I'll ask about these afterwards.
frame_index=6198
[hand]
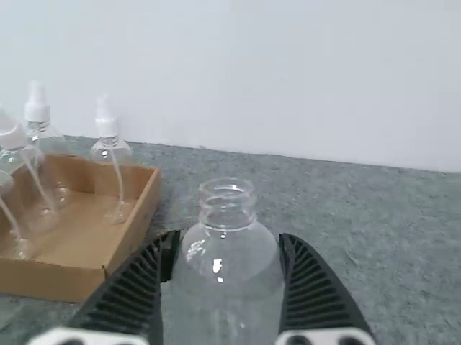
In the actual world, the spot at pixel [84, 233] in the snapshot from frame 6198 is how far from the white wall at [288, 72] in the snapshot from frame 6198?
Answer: 337 mm.
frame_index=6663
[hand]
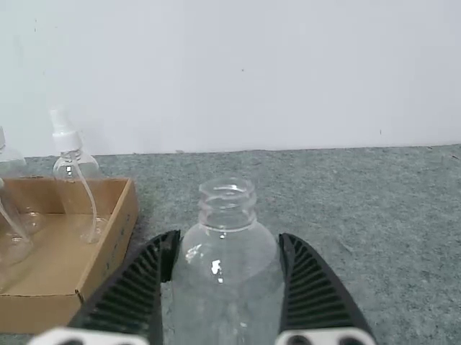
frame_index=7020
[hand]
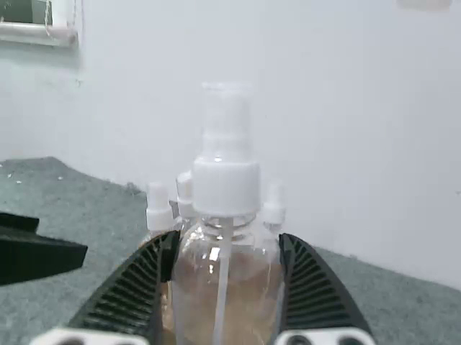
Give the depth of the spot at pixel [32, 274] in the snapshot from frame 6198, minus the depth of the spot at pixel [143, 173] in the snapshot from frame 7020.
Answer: -324 mm.
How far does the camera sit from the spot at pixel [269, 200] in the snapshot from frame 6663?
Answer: 409 mm.
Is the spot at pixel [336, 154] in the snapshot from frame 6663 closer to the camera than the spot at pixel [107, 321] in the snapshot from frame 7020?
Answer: No.
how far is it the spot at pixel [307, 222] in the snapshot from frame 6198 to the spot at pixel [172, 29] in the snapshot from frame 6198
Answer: 309 mm.
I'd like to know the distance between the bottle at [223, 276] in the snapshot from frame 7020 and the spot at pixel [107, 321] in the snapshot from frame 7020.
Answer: 39 mm.
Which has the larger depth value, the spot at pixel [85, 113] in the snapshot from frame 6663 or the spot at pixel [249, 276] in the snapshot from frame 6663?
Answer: The spot at pixel [85, 113] in the snapshot from frame 6663.
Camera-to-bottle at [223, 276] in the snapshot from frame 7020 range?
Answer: 109 mm.
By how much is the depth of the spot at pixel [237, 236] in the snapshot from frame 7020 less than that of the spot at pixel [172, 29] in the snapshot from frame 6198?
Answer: 324 mm.
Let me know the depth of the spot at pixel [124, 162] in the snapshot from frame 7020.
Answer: 602 mm.
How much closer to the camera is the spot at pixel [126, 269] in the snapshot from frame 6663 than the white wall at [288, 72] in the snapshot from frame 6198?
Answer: 363 mm.
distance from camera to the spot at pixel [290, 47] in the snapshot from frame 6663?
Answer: 438 mm.
